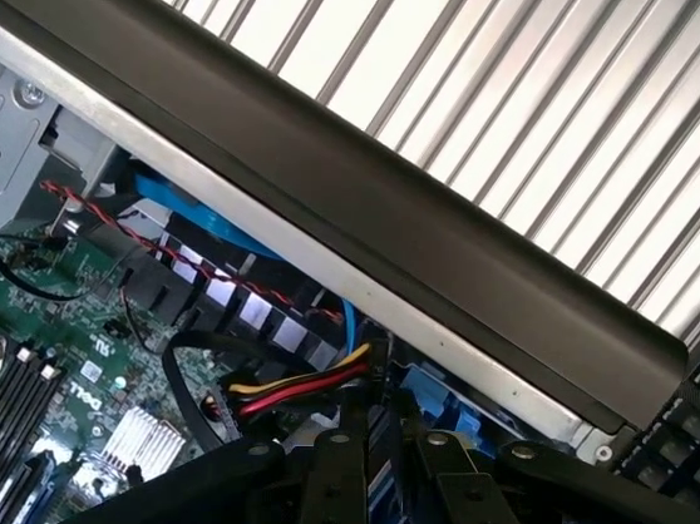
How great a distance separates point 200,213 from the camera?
17.3cm

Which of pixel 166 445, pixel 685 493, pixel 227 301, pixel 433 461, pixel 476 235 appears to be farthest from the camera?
pixel 166 445

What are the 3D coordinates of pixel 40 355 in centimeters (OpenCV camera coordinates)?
(-21.7, 6.6, 33.9)

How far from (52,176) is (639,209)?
34.7 cm

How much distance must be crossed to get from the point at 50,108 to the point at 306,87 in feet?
0.511

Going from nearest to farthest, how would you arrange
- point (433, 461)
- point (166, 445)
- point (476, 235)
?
point (433, 461) < point (476, 235) < point (166, 445)

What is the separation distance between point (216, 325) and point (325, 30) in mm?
208

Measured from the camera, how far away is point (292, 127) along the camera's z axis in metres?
0.160

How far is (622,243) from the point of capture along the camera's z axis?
32.0cm

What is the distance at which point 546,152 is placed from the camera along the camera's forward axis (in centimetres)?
32.0

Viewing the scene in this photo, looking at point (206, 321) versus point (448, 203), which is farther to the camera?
point (206, 321)

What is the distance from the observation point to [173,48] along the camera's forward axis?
162 millimetres

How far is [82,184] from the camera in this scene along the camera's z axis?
176 mm

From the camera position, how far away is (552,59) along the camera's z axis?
1.032 ft

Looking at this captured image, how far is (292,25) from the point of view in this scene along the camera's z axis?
1.079 feet

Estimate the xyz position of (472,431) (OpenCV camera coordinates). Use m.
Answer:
(0.048, 0.066, 0.193)

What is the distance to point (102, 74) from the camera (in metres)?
0.165

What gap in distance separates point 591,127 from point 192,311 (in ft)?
0.877

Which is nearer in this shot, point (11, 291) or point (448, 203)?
point (448, 203)

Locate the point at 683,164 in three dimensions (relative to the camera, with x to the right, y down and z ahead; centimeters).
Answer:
(21.0, -6.1, 31.2)

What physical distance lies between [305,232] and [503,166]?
20.4 cm

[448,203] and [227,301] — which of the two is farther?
[227,301]

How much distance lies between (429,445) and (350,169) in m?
0.088
